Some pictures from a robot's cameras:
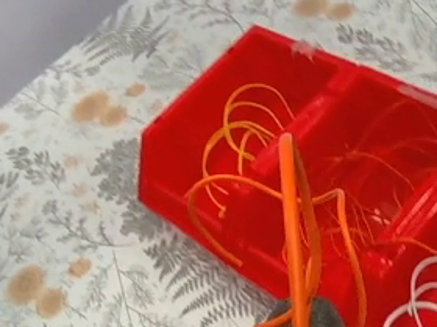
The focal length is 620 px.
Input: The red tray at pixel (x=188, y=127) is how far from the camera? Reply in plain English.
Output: From the look of it, the red tray at pixel (x=188, y=127) is 536 millimeters from the camera.
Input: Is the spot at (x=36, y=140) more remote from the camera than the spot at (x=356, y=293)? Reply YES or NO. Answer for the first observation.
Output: YES
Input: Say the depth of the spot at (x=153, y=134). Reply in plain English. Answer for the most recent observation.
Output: From the lens, the spot at (x=153, y=134) is about 521 millimeters away.
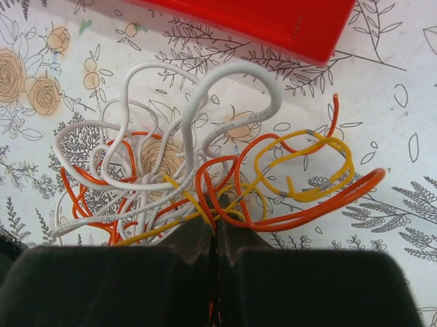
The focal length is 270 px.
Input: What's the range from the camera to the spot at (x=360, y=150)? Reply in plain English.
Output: From where the picture was taken, the spot at (x=360, y=150) is about 129 millimeters away.
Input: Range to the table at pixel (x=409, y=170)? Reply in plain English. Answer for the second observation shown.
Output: The depth of the table at pixel (x=409, y=170) is 123 millimeters.
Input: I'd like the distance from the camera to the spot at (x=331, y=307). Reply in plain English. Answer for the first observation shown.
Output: The range from the camera to the spot at (x=331, y=307) is 131 millimeters.
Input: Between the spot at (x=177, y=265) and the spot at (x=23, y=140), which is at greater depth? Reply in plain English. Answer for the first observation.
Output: Of the spot at (x=177, y=265) and the spot at (x=23, y=140), the camera is farther from the spot at (x=23, y=140).
